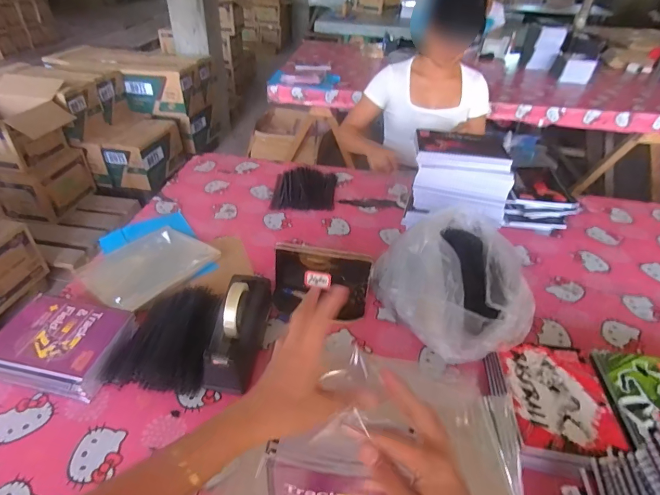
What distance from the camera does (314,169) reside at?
4.252ft

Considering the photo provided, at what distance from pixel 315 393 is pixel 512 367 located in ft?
1.448

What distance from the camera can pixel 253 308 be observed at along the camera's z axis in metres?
0.704

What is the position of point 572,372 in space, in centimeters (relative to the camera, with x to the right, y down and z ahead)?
(41.2, 21.4, 69.0)

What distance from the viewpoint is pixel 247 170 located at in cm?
132.1

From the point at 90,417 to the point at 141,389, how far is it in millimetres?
84

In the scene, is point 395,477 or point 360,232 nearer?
point 395,477

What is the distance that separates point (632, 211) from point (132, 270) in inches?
56.35

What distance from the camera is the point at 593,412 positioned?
0.632 m

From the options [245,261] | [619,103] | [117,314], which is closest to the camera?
[117,314]

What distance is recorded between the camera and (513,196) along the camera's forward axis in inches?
43.11

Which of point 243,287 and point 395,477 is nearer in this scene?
point 395,477

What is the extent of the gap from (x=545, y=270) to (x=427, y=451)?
0.798 metres

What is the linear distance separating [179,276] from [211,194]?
38.8 centimetres

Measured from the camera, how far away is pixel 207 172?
4.239ft

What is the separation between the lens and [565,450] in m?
0.572

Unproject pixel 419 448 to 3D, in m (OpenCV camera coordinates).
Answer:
(0.074, 0.170, 0.333)

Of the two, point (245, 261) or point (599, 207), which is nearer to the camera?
point (245, 261)

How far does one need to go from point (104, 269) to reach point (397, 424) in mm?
796

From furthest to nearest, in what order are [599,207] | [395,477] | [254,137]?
[254,137]
[599,207]
[395,477]

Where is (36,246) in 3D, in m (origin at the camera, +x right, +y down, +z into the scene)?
(-1.558, -0.005, 1.988)

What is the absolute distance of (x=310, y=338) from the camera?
400 millimetres

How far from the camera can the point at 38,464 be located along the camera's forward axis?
0.554 meters
